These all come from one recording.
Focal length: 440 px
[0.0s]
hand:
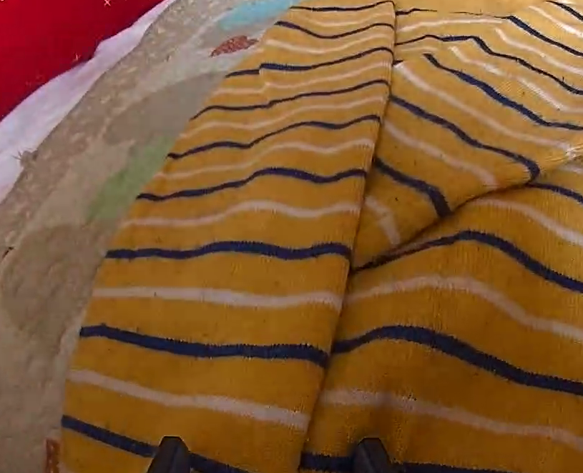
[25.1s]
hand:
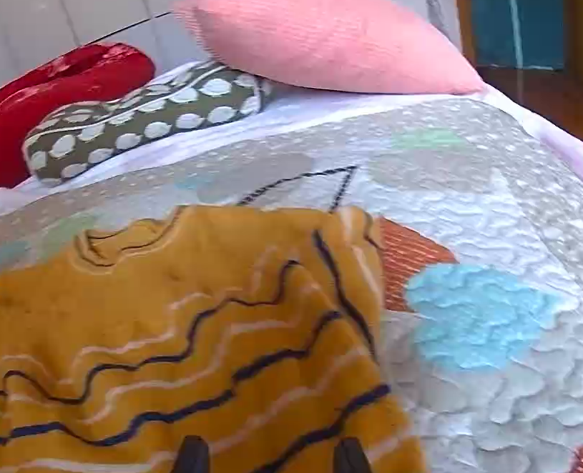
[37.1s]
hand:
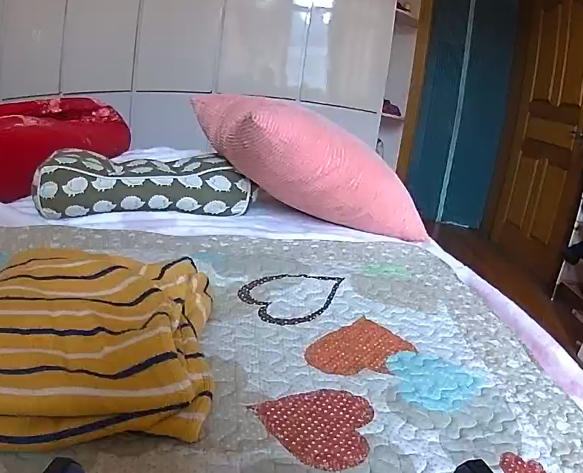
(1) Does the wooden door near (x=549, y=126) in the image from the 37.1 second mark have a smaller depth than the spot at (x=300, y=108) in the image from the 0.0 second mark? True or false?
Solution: False.
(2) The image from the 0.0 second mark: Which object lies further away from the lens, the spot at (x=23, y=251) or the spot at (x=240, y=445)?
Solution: The spot at (x=23, y=251).
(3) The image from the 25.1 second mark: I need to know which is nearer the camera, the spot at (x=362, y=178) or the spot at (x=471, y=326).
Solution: The spot at (x=471, y=326).
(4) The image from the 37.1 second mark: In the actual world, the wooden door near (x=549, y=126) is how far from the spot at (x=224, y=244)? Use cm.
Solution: Approximately 269.1 cm.
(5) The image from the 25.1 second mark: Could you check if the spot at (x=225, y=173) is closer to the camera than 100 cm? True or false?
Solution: True.
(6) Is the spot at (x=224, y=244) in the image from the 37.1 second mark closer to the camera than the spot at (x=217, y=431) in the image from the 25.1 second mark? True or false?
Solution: False.
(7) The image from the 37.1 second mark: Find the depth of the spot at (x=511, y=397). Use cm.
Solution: Approximately 35.6 cm.
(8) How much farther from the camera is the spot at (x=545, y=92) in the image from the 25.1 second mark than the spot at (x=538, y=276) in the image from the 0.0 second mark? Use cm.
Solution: 208.0 cm.
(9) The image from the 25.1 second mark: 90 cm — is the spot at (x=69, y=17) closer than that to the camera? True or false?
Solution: False.
